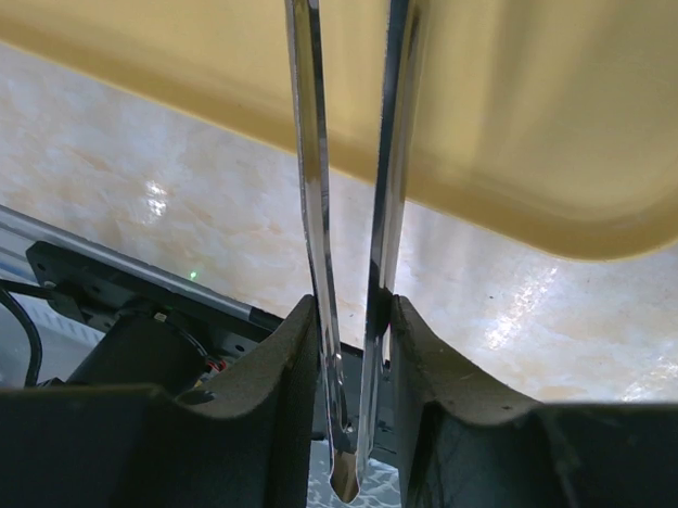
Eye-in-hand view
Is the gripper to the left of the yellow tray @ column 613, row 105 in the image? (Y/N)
Y

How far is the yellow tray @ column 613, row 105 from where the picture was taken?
From where the picture was taken, the yellow tray @ column 613, row 105 is about 136 mm away.

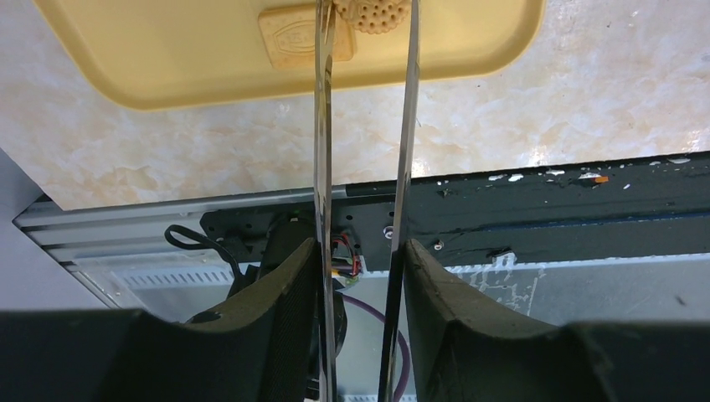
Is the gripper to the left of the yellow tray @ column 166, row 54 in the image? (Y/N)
N

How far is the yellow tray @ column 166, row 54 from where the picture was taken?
From where the picture was taken, the yellow tray @ column 166, row 54 is about 250 mm away.

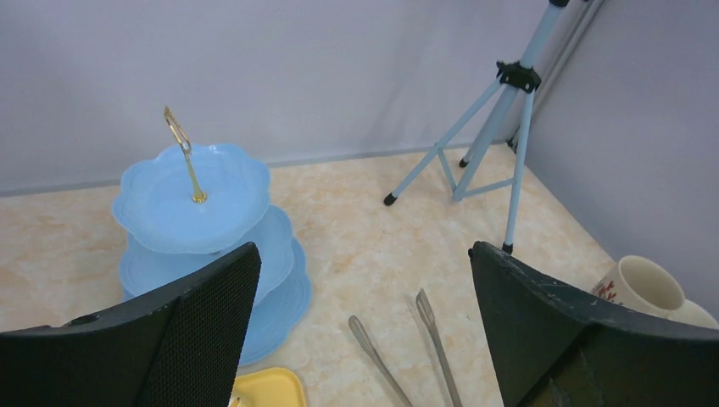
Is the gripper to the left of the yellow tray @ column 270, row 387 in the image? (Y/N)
N

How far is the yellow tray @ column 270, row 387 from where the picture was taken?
From where the picture was taken, the yellow tray @ column 270, row 387 is about 461 mm away.

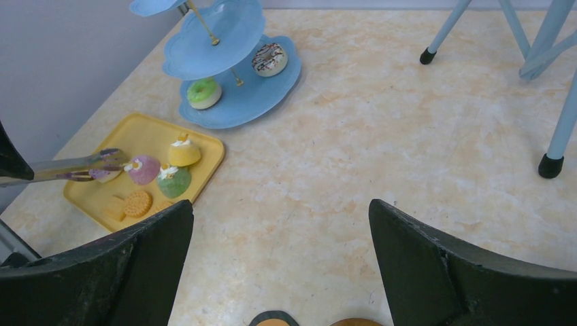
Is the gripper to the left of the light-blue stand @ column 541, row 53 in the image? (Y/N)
Y

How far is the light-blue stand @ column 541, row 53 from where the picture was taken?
From where the picture was taken, the light-blue stand @ column 541, row 53 is about 327 mm away.

